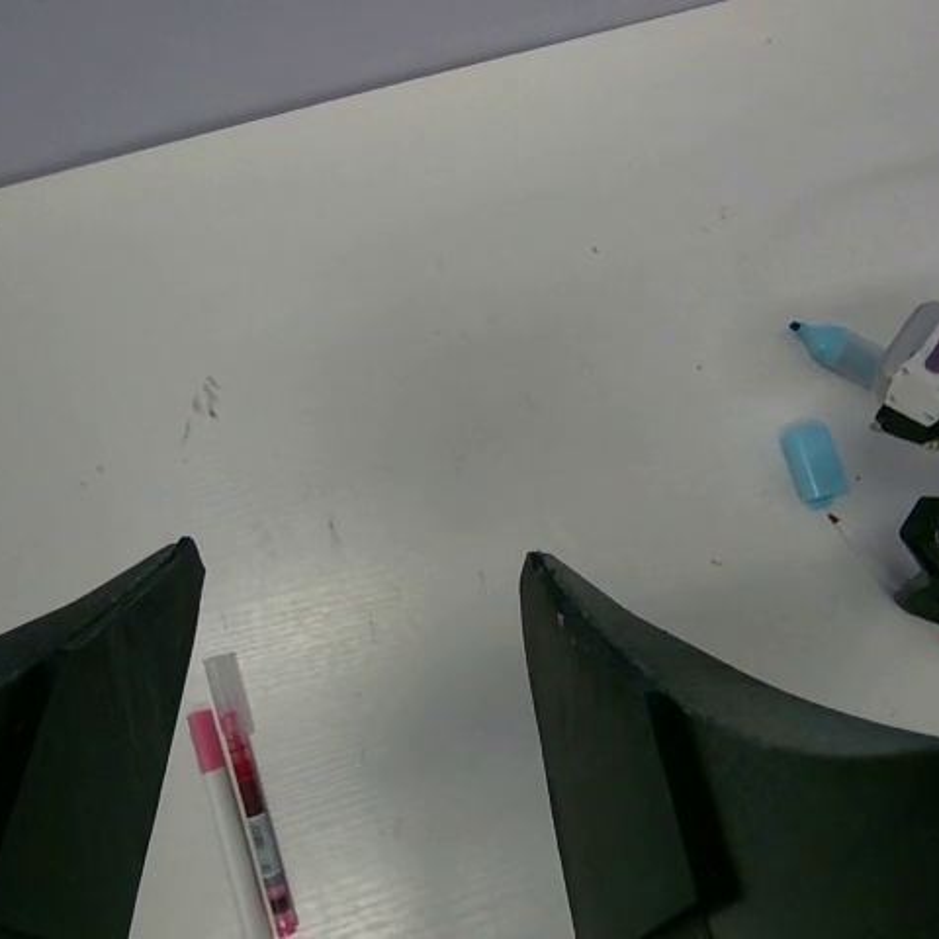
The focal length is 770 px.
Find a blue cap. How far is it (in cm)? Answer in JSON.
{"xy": [812, 458], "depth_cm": 40.8}
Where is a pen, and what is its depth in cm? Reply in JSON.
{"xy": [222, 666], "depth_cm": 40.9}
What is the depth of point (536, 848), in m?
0.385
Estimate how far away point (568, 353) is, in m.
0.442
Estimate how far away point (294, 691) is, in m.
0.405
